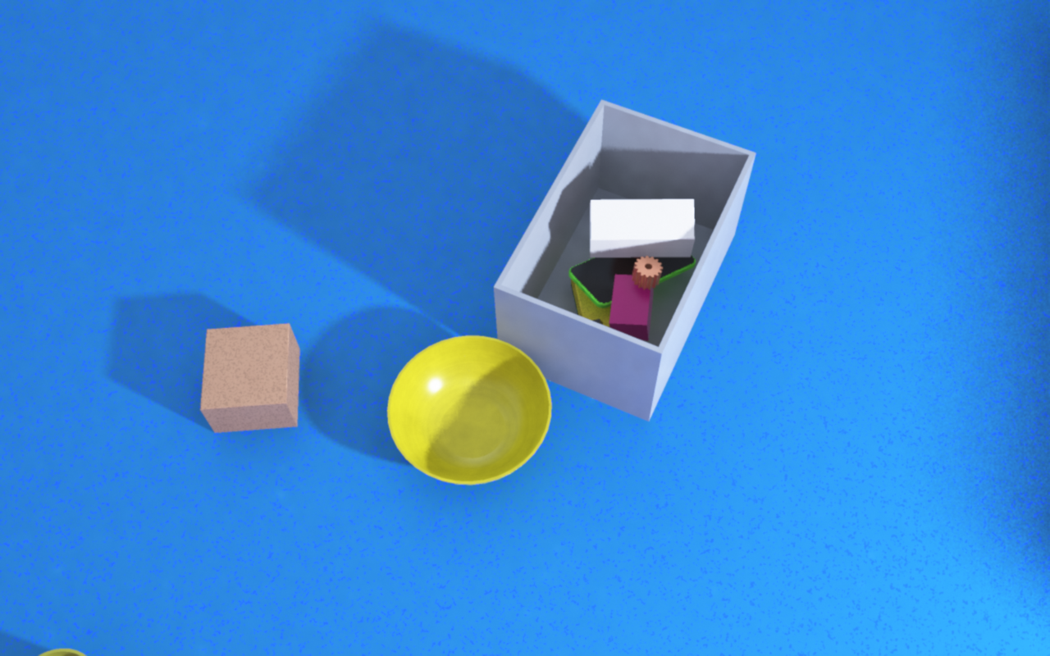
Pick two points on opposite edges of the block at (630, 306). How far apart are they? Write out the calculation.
True size ≈ 4.7 cm
Opposite edges: (611, 305), (651, 309)
Size in the image = √((651 - 611)² + (309 - 305)²) = 40 px
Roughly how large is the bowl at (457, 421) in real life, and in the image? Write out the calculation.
True size ≈ 18.4 cm
Opposite edges: (414, 465), (524, 354)
Size in the image = √((524 - 414)² + (465 - 354)²) = 156 px
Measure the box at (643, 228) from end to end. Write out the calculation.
True size ≈ 12.0 cm
Opposite edges: (590, 228), (694, 228)
Size in the image = 694 - 590 = 104 px
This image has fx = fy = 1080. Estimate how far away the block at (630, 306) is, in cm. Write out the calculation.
Distance = focal length × true size / size in the image = 1080 × 4.7 / 40 = 126.9 cm
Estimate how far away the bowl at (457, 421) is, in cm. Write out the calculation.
Distance = focal length × true size / size in the image = 1080 × 18.4 / 156 = 127.4 cm
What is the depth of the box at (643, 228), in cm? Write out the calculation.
Distance = focal length × true size / size in the image = 1080 × 12.0 / 104 = 124.6 cm
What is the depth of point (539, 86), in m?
1.572
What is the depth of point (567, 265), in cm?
141.3
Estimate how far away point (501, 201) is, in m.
1.470
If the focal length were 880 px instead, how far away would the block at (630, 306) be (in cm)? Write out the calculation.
Distance = focal length × true size / size in the image = 880 × 4.7 / 40 = 103.4 cm
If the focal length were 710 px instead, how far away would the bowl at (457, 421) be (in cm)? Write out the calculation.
Distance = focal length × true size / size in the image = 710 × 18.4 / 156 = 83.7 cm
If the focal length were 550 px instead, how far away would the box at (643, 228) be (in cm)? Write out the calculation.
Distance = focal length × true size / size in the image = 550 × 12.0 / 104 = 63.5 cm
